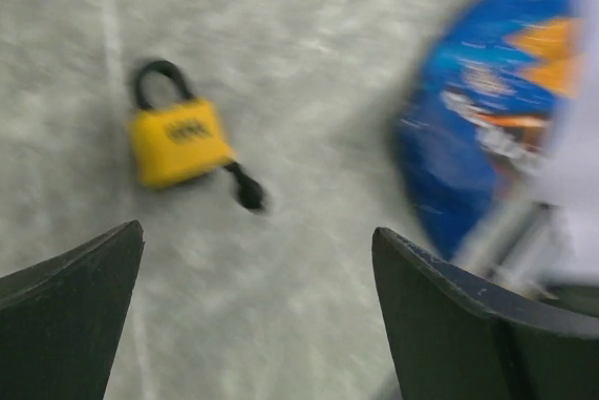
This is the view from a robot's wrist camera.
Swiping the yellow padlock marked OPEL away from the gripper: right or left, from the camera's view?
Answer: left
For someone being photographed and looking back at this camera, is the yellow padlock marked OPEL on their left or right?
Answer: right
